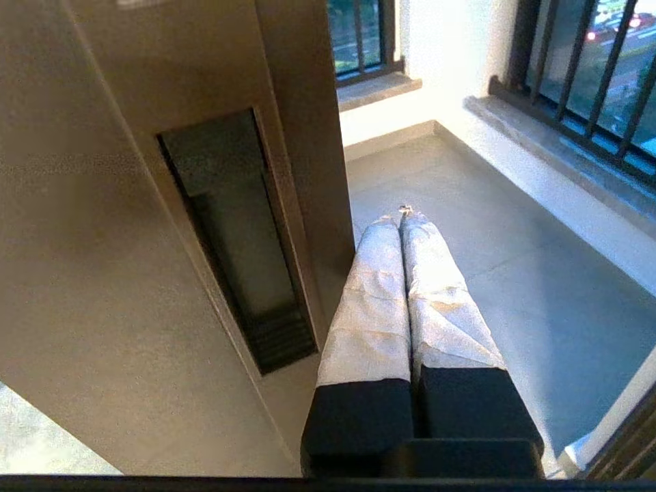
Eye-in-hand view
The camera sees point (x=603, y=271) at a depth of 143 cm.
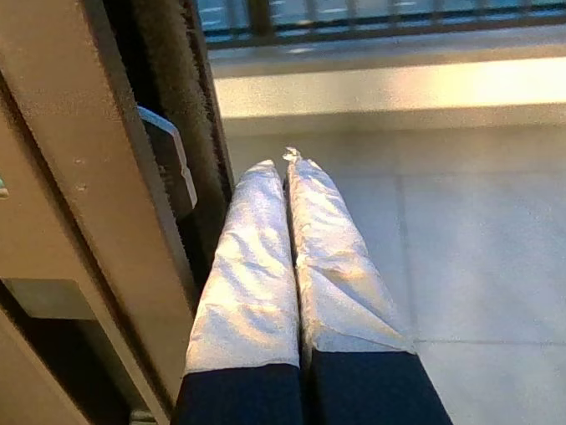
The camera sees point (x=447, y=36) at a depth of 171 cm.
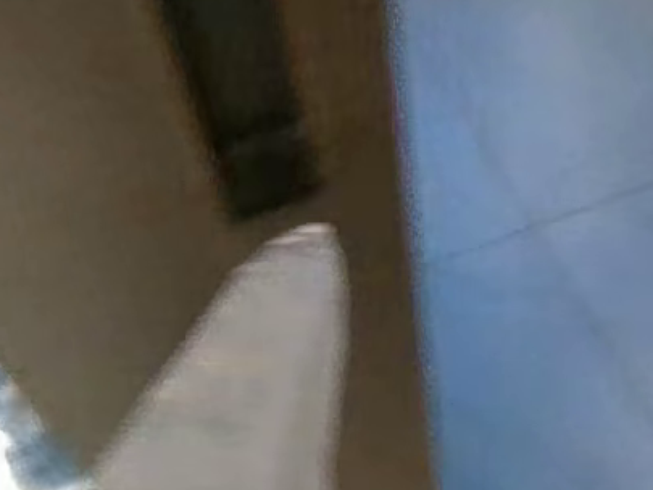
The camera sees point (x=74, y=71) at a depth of 15 cm.
